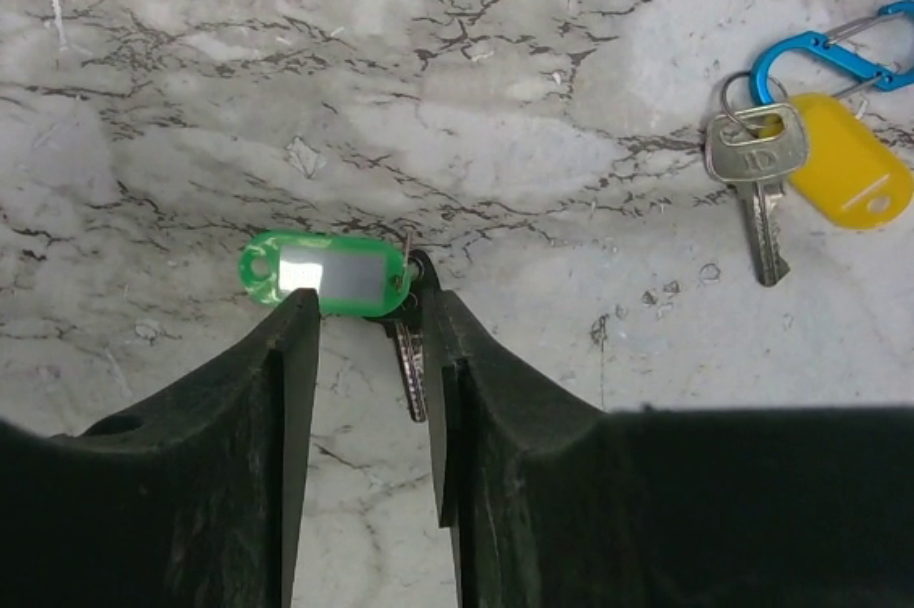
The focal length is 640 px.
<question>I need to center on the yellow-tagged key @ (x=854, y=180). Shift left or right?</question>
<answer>right</answer>
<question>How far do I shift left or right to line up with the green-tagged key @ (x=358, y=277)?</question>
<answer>left: 4 mm</answer>
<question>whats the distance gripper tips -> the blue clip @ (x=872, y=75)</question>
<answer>approx. 148 mm</answer>
